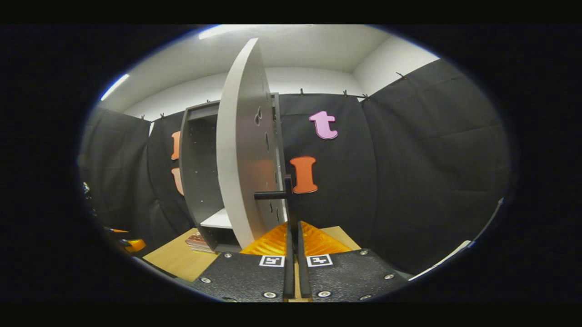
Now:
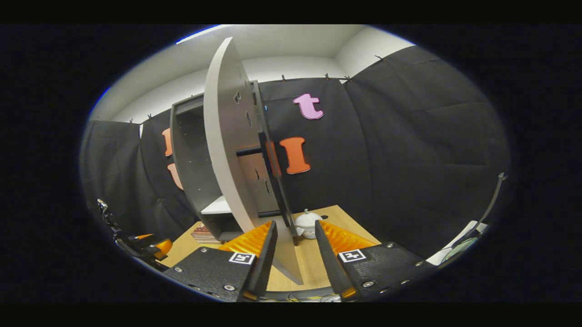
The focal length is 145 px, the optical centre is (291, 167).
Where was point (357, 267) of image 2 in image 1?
on the gripper
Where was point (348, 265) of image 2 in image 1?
on the gripper
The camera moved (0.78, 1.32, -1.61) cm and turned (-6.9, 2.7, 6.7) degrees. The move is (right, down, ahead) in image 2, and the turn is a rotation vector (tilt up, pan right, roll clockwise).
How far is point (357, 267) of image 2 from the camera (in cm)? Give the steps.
Match in image 1: it moves with the camera, so can't triangulate
Estimated depth ≈ 5.0 cm
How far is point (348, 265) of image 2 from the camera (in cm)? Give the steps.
Match in image 1: it moves with the camera, so can't triangulate
Estimated depth ≈ 5.3 cm
